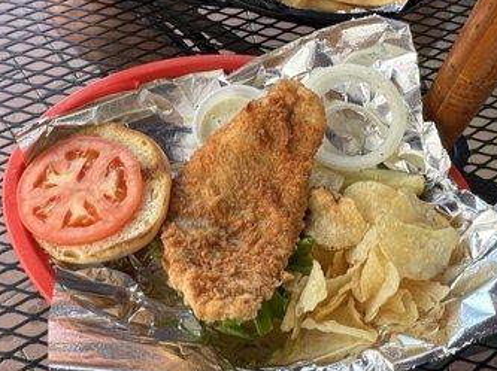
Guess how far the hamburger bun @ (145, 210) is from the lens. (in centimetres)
Its depth is about 63.0 cm.
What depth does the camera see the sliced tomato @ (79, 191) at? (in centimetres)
That's 62.9 cm.
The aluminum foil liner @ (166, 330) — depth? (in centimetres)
The camera is 61.7 cm from the aluminum foil liner @ (166, 330).
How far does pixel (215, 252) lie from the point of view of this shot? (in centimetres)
Roughly 62.8 cm.
